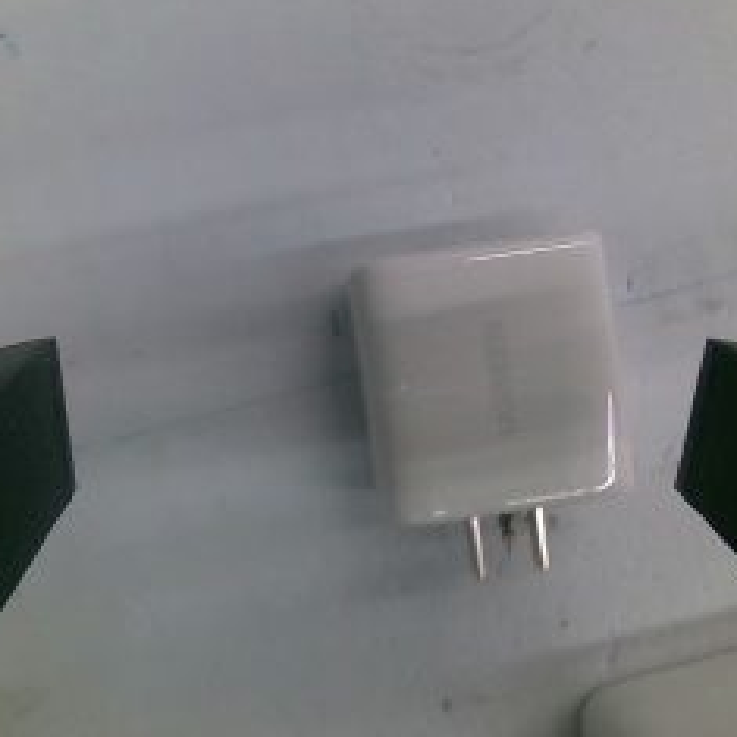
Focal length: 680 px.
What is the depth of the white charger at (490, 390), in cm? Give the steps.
Real size ≈ 6.5 cm
Opposite edges: (473, 249), (510, 545)
Size in the image = sqrt((510 - 473)^2 + (545 - 249)^2) = 298 px
Depth = focal length * real size / size in the image = 680 * 6.5 / 298 = 14.8 cm
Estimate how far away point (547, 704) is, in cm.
14.9
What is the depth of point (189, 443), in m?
0.149
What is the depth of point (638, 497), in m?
0.147
